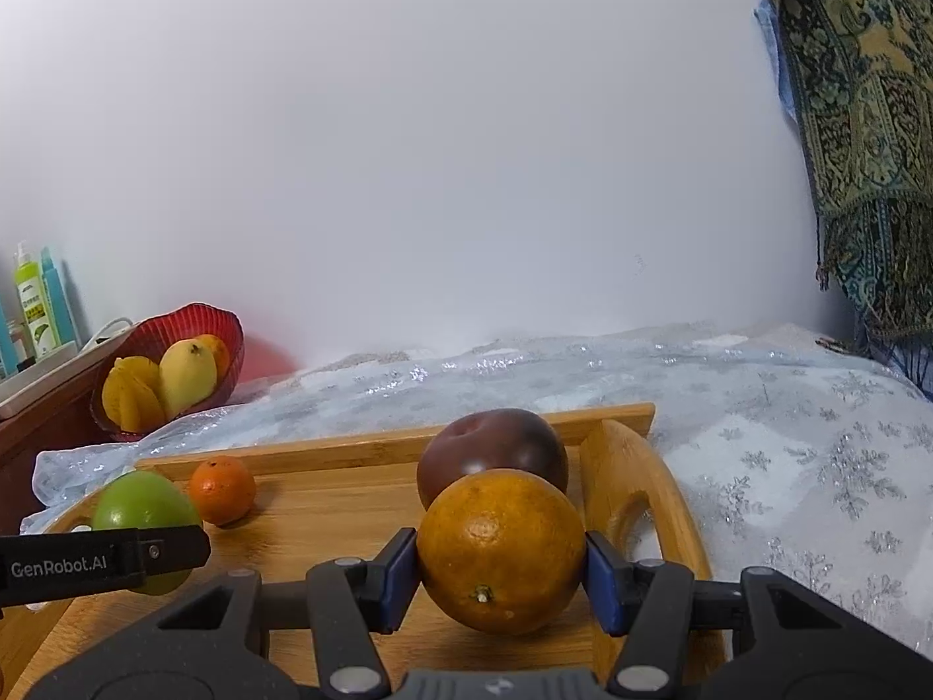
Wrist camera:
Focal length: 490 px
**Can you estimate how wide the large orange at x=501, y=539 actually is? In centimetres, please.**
4.3 cm

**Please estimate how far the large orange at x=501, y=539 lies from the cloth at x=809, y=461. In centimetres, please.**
20.4 cm

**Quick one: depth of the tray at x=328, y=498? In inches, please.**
10.3 in

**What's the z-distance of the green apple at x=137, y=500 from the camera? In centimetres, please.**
17.3 cm

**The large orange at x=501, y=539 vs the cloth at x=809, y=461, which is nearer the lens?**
the large orange

